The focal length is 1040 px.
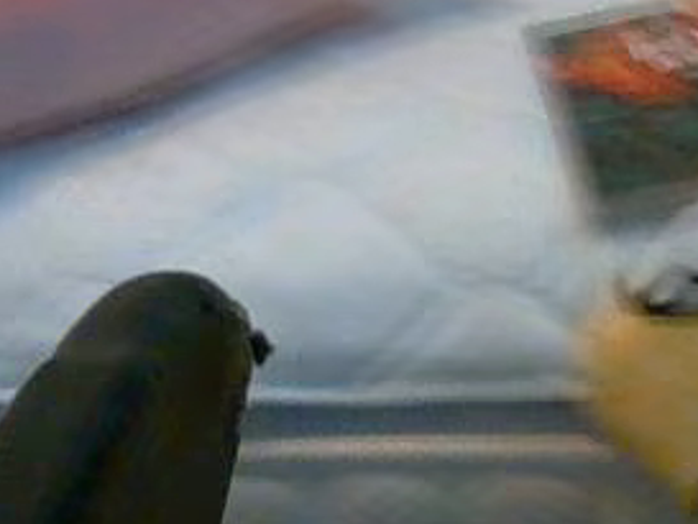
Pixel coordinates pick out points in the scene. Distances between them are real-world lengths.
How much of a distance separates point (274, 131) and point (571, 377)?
21.5 cm

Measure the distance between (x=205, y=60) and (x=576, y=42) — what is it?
0.205m

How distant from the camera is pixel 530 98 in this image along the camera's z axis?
1.729 feet

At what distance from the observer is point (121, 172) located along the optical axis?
1.786 feet

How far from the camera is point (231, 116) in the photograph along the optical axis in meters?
0.575

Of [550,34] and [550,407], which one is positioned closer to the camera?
[550,407]

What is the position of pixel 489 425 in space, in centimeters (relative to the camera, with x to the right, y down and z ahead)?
(6.1, 7.0, 44.4)

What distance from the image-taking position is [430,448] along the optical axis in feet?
1.492

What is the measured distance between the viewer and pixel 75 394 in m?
0.078

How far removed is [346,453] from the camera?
0.466 m

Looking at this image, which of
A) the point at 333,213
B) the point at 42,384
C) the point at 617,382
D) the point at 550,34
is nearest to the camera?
the point at 42,384

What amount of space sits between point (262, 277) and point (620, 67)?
0.710 feet

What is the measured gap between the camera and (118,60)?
21.70 inches

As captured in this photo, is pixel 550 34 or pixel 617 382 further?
pixel 550 34

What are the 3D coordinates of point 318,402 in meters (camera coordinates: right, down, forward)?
(-0.012, 0.062, 0.463)

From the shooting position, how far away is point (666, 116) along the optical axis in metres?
0.475

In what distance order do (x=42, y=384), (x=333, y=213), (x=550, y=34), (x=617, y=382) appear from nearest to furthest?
(x=42, y=384) < (x=617, y=382) < (x=333, y=213) < (x=550, y=34)

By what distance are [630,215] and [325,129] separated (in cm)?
18.3

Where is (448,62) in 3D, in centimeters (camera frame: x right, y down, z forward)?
(5.7, -11.3, 59.1)

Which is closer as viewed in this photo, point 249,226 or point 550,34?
point 249,226

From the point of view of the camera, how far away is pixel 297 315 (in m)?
0.464

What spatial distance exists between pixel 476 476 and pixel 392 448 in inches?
1.53

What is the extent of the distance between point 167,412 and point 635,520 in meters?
0.398
